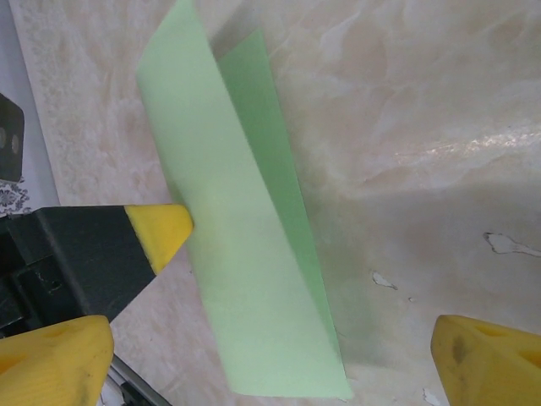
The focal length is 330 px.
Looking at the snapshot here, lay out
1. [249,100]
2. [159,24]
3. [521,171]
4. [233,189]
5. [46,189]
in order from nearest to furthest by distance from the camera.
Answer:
[521,171] → [233,189] → [249,100] → [159,24] → [46,189]

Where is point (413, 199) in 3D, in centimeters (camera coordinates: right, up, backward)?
(5.7, 0.3, -13.1)

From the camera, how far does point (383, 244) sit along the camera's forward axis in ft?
0.475

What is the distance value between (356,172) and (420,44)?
0.179ft

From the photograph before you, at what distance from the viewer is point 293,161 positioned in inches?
6.78

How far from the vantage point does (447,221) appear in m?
0.123

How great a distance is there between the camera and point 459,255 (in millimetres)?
123

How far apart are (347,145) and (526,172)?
0.216ft

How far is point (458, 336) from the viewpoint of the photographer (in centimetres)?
8.1

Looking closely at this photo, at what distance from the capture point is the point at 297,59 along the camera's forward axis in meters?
0.157

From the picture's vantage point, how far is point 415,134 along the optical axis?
4.93 inches

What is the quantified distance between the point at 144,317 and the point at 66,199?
296mm

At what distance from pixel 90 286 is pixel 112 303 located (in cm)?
1.2

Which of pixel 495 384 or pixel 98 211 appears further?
pixel 98 211

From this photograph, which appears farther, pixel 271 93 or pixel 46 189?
pixel 46 189

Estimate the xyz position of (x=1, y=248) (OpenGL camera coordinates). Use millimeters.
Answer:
(-117, -18, -143)

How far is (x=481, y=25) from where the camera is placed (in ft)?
0.340
